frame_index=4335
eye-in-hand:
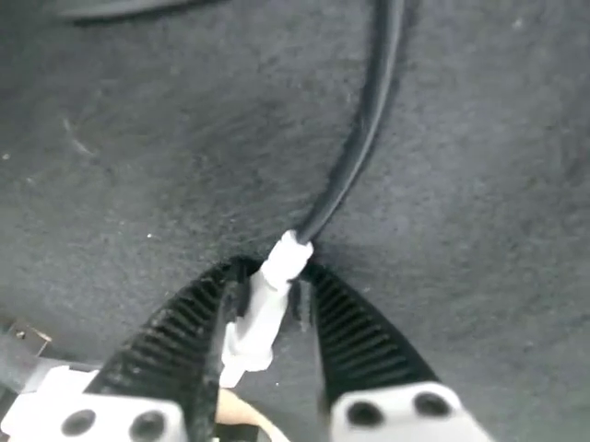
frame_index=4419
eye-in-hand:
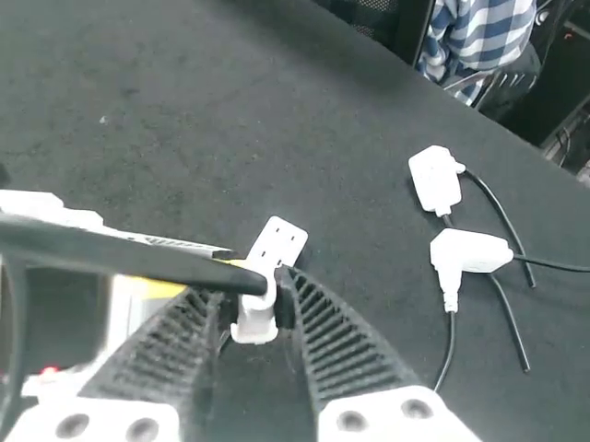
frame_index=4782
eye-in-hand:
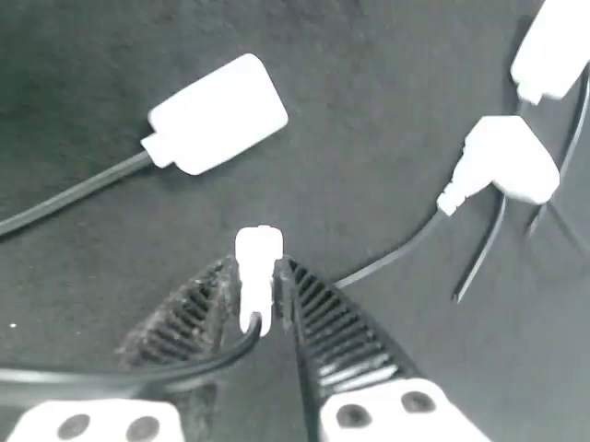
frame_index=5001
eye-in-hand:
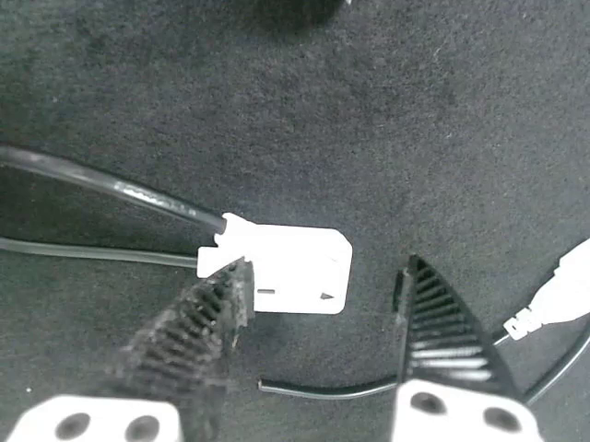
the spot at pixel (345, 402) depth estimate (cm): 20.2
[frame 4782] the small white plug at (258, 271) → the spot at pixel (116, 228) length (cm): 7.8
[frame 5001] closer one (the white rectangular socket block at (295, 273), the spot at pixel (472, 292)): white rectangular socket block at (295, 273)
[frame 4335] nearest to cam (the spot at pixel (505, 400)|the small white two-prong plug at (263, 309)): small white two-prong plug at (263, 309)
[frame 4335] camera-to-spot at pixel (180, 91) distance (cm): 8.4
